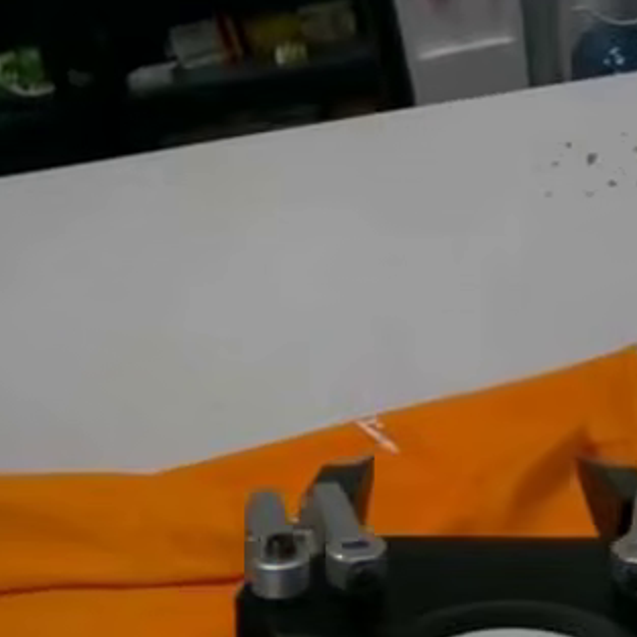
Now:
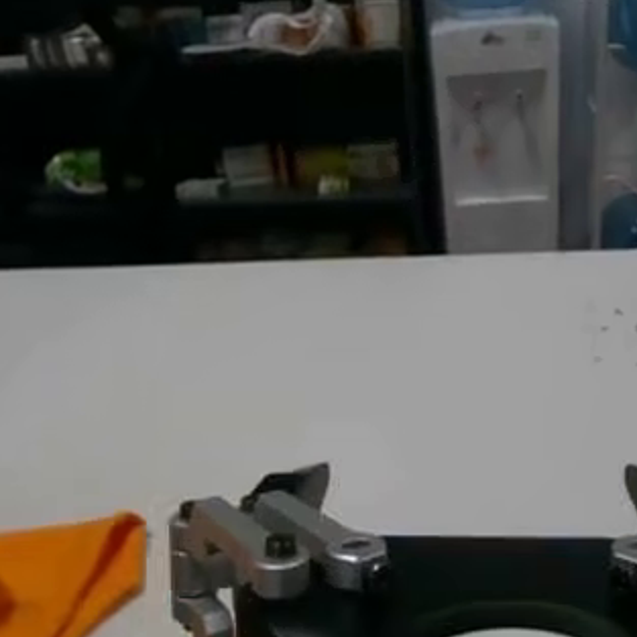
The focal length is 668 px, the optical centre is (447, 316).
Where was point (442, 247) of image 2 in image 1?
[410, 101]
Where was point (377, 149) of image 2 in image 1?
[330, 8]
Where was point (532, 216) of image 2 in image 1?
[500, 62]
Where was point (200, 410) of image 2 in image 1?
[175, 291]
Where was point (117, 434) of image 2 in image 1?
[100, 324]
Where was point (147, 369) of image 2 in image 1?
[119, 261]
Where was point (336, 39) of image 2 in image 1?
out of view
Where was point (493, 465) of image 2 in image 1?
[453, 305]
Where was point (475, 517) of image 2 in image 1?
[438, 354]
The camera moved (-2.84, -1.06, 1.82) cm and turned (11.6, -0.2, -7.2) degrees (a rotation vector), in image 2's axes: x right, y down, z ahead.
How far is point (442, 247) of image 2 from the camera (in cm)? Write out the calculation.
In image 1: (410, 101)
Lens distortion: small
With the camera's turn undone = (410, 101) rotated by (-11.6, 0.2, 7.2) degrees = (432, 240)
Disparity in x = 432 - 442 = -10 px
Pixels from centre = 432 - 447 = -15 px
Depth = (focal length · move right - pixels from centre · move ahead) / disparity = (668 · (-2.84) - (-15) · 1.82) / (-10) = (-1897.12 - (-27.3)) / (-10) = -1869.82 / (-10) = 187.0 cm
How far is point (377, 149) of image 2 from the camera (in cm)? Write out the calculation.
In image 1: (330, 8)
Lens distortion: small
With the camera's turn undone = (330, 8) rotated by (-11.6, 0.2, 7.2) degrees = (369, 149)
Disparity in x = 369 - 377 = -8 px, too small to triangulate
Depth by eye ≈ 192.3 cm
